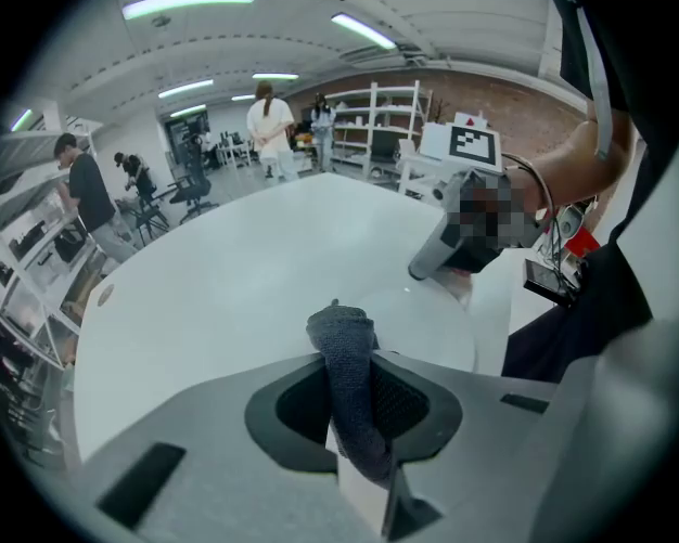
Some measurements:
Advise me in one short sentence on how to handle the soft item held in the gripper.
Keep a gentle but firm grip on the fabric so it doesn't slip out, and lower it before letting go.

What's the depth of the plate @ 431,324 in this frame? Reply in plain English.
About 6.3 in from the camera.

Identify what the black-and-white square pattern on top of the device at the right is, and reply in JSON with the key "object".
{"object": "fiducial marker"}

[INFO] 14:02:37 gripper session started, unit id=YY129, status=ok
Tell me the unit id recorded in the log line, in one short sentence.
The unit id is YY129.

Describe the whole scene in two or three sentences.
A wide-angle view shows a bright indoor workspace with a large white table in front of the gripper. Several people are standing or working in the background among shelves and office chairs. On the right, someone's arm is beside a handheld device with a black-and-white square marker on it.

